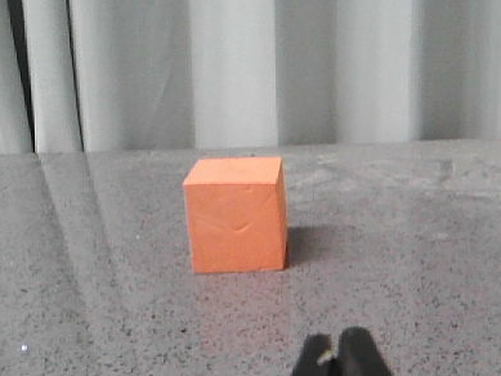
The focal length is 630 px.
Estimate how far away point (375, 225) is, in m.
0.490
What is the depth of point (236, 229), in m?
0.410
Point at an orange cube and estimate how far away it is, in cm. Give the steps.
Location: (233, 196)
Endpoints: (233, 159), (238, 271)
Size in the image = √((238 - 233)² + (271 - 159)²) = 112 px
True size ≈ 7.8 cm
Distance = focal length × true size / size in the image = 630 × 7.8 / 112 = 43.9 cm
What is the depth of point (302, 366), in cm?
9.8
